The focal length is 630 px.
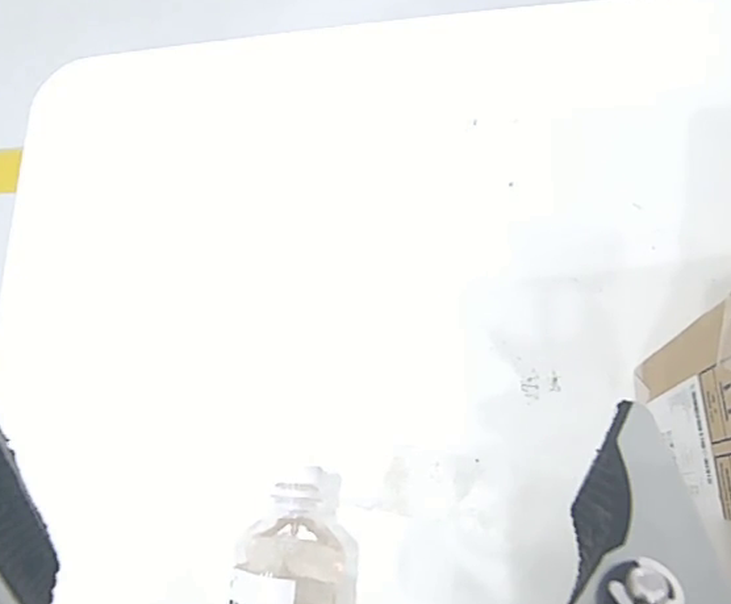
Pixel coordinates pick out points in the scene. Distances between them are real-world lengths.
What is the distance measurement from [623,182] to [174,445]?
35.4cm

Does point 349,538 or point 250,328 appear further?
point 250,328

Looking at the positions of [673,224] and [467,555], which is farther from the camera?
[673,224]

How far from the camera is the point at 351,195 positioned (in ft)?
1.542

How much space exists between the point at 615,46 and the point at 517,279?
18.6 cm

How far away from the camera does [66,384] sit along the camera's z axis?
17.66 inches

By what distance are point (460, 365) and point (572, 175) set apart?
151 mm

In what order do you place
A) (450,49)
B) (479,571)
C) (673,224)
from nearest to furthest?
(479,571), (673,224), (450,49)

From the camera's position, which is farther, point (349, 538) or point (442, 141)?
point (442, 141)

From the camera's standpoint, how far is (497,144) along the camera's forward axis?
1.537 ft

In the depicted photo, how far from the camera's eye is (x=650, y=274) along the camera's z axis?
0.425 metres

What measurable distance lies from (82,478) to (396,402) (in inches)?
9.15

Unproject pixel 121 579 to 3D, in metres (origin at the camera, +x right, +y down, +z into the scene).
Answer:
(-0.167, 0.190, 0.400)

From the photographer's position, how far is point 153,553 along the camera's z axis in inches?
15.90

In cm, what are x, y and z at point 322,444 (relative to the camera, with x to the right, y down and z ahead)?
(-2.8, 9.5, 41.5)

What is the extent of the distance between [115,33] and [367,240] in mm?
1147

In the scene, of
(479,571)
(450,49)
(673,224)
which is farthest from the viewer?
(450,49)

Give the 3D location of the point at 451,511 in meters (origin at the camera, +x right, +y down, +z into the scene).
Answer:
(0.055, 0.132, 0.393)

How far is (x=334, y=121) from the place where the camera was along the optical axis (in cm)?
49.1

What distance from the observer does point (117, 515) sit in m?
0.414

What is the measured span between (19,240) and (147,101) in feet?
0.506

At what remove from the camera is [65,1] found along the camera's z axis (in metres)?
1.377

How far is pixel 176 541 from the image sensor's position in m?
0.405
